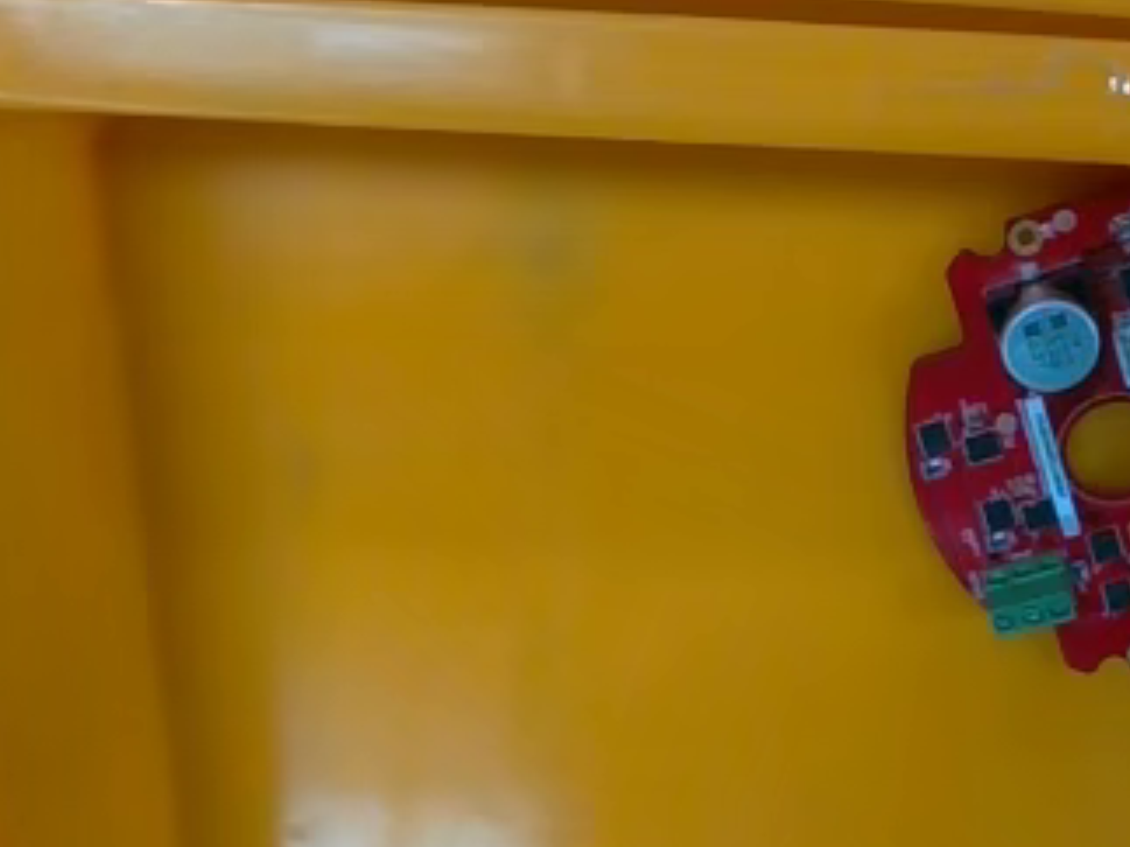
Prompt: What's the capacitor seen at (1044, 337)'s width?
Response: 1.7 centimeters

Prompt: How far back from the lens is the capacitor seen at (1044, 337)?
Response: 22.6 centimeters

